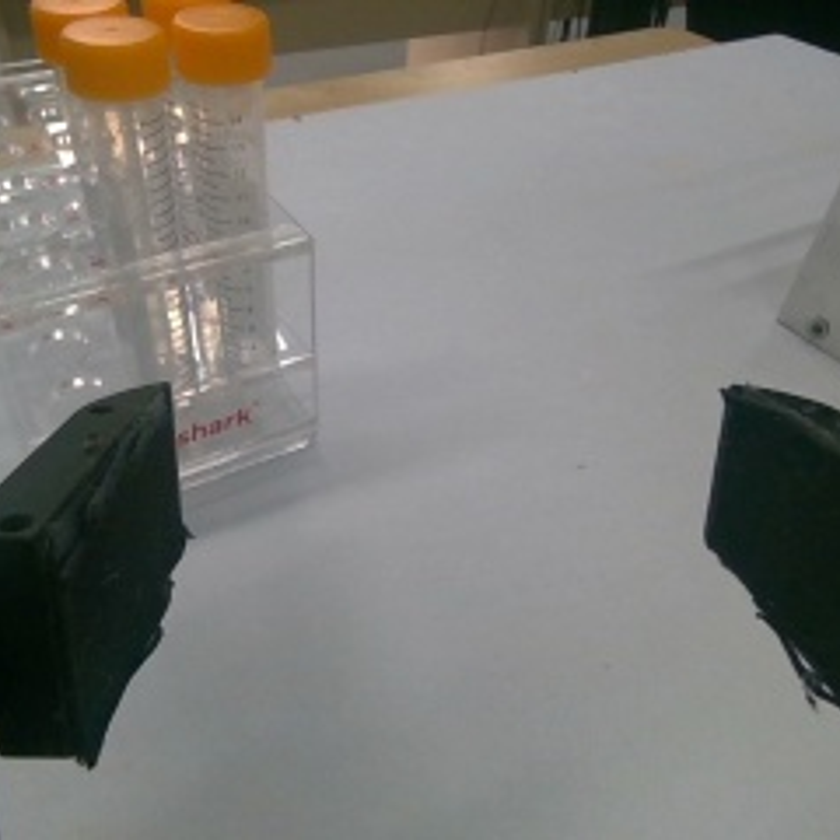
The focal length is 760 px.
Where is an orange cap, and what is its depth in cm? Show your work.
Location: (225, 36)
Endpoints: (173, 43), (271, 43)
Size in the image = 271 - 173 = 98 px
Physical size ≈ 2.0 cm
Distance from the camera = focal length × physical size / size in the image = 760 × 2.0 / 98 = 15.5 cm
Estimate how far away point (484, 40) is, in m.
1.70
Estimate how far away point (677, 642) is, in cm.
19.1
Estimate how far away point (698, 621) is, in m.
0.20
